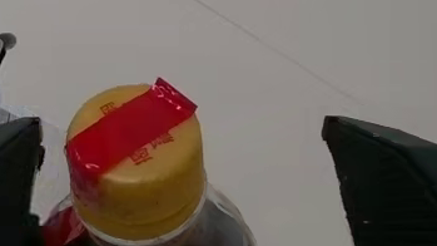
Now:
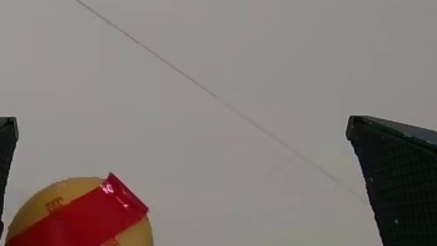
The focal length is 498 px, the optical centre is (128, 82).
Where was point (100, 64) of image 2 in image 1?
[129, 4]
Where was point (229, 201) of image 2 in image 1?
[264, 131]
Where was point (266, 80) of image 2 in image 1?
[295, 15]
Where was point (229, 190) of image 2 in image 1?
[263, 121]
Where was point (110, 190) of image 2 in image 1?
moved
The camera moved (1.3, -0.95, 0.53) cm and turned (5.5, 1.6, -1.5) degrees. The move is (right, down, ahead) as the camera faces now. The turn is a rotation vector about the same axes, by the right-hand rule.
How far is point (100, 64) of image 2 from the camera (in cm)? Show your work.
In image 1: (129, 4)
Lens distortion: small
With the camera's turn undone = (129, 4) rotated by (-5.5, -1.6, 1.5) degrees = (117, 52)
Shift in x = 117 - 100 = 17 px
Pixels from centre = 117 - 128 = -11 px
Depth = (focal length * move right - pixels from centre * move ahead) / shift = (498 * 1.3 - (-11) * 0.53) / 17 = (647.4 - (-5.83)) / 17 = 653.23 / 17 = 38.4 cm
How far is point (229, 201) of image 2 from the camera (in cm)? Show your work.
In image 1: (264, 131)
Lens distortion: small
With the camera's turn undone = (264, 131) rotated by (-5.5, -1.6, 1.5) degrees = (249, 183)
Shift in x = 249 - 229 = 20 px
Pixels from centre = 249 - 128 = 121 px
Depth = (focal length * move right - pixels from centre * move ahead) / shift = (498 * 1.3 - 121 * 0.53) / 20 = (647.4 - 64.13) / 20 = 583.27 / 20 = 29.2 cm
